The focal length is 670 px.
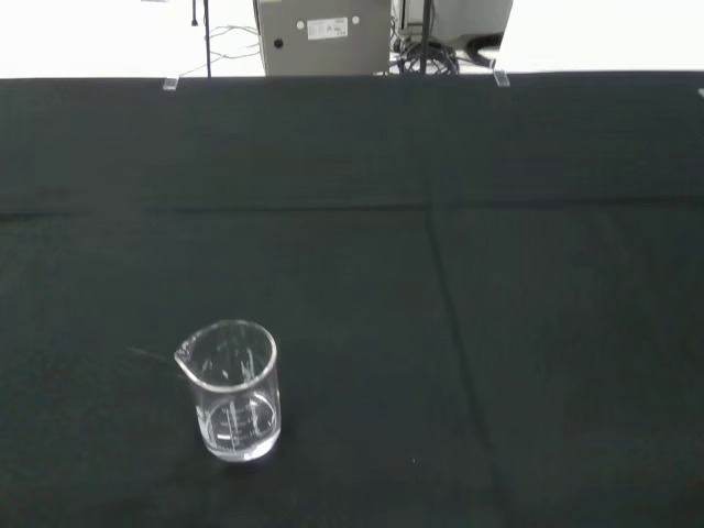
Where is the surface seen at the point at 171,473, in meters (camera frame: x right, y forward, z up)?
(-0.143, 0.527, -0.163)

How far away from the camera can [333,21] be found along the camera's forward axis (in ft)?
7.710

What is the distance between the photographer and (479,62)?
9.192 ft

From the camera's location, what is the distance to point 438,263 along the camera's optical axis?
0.718 meters

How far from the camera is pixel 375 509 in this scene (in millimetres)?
508

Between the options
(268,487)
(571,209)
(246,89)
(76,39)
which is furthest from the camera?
(76,39)

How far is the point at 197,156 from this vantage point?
861 mm

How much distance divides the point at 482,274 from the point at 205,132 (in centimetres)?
43.2

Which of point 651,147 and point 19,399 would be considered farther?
point 651,147

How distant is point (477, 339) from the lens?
25.11 inches

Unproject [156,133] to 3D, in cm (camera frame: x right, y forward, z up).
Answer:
(-26.4, 89.9, 17.5)

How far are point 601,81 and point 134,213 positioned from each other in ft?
2.352

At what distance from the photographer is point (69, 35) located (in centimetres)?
279.4

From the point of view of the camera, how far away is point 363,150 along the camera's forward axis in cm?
88.2

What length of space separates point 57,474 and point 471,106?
71.6 centimetres

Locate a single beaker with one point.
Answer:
[233,391]

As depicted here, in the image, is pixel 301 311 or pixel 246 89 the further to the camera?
pixel 246 89

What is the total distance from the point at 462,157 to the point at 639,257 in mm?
255
